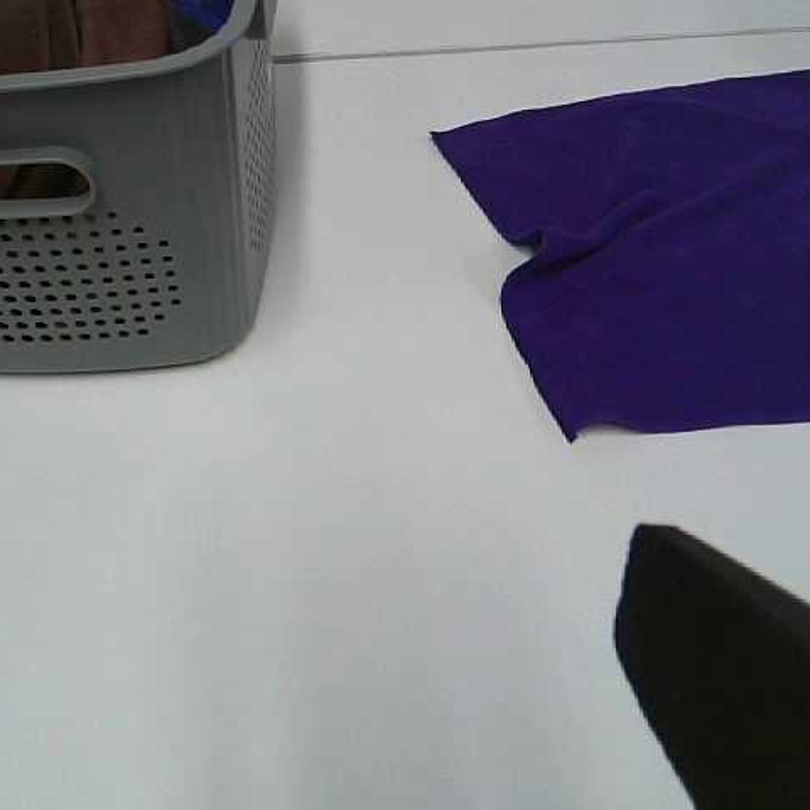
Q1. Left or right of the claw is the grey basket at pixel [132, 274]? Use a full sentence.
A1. Compared with the jaws, the grey basket is off to the left.

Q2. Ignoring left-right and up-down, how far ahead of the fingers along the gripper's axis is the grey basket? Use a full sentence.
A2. The fingertips would come level with the grey basket after a forward move of 10.9in.

